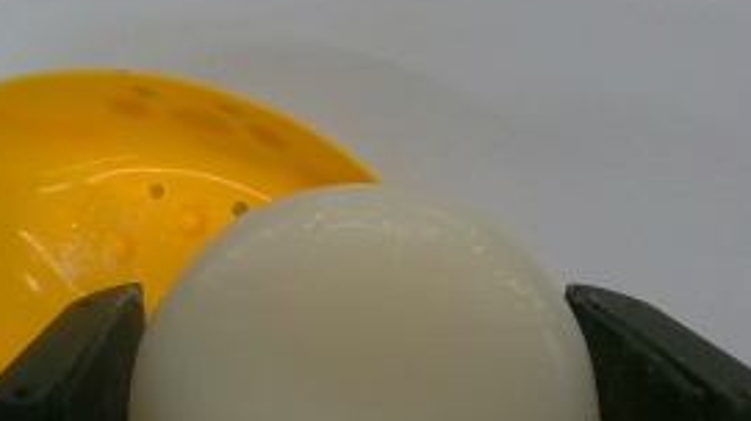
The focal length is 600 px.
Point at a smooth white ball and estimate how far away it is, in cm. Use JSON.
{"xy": [364, 408], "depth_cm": 8.2}
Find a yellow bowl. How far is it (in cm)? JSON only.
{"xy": [70, 178], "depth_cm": 15.4}
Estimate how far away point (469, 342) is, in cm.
8.1
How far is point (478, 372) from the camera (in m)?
0.081
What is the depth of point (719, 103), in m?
0.159
